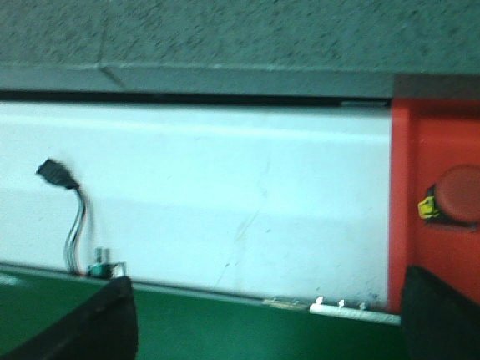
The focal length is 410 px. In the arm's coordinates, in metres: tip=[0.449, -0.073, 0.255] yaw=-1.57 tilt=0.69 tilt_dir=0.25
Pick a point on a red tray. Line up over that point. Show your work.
Red tray: pixel (438, 135)
Spot straight below the gripper: (321, 311)
Gap right in the picture ≈ 0.101 m
Gap up in the picture ≈ 0.137 m
Picture right, in the arm's axes = (cos(yaw), sin(yaw)) = (cos(-1.57), sin(-1.57)) = (0.001, -1.000)
Picture up, in the arm's axes = (-sin(yaw), cos(yaw)) = (1.000, 0.001)
Move = gap right × picture right + gap up × picture up = 0.101 × (0.001, -1.000) + 0.137 × (1.000, 0.001) = (0.137, -0.101) m
Target = tip + move = (0.449, -0.073) + (0.137, -0.101) = (0.586, -0.174) m
Length of the move = √(0.137² + (-0.101)²) = 0.170 m
Lined up before moving (within 0.02 m)? 0.170 ≥ 0.02, so no
